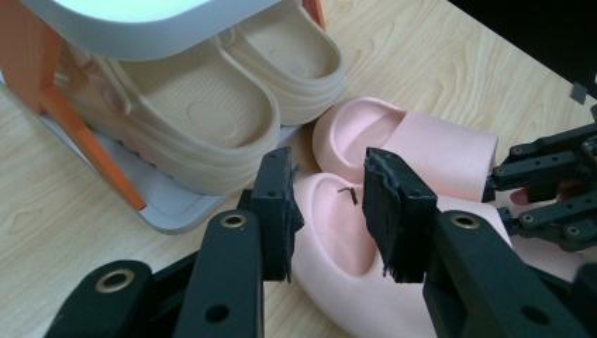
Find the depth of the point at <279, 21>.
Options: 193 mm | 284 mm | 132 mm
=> 284 mm
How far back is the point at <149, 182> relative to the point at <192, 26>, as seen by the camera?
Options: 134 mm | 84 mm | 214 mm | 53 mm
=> 134 mm
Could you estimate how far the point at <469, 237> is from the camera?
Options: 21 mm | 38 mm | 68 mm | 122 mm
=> 68 mm
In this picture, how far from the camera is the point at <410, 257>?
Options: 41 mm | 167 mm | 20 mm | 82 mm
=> 82 mm
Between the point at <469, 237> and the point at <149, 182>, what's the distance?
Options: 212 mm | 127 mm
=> 212 mm
